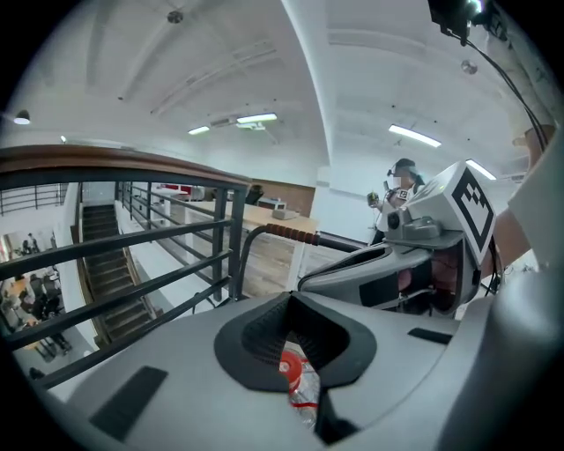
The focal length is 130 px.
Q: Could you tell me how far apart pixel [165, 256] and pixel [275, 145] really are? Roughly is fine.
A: 4.5 metres
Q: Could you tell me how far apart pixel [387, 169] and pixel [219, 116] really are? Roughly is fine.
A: 5.5 metres
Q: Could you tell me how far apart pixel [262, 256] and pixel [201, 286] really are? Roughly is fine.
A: 1.1 metres
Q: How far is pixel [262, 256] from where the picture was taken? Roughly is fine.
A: 2.0 metres
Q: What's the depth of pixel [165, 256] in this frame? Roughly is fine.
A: 1.2 metres
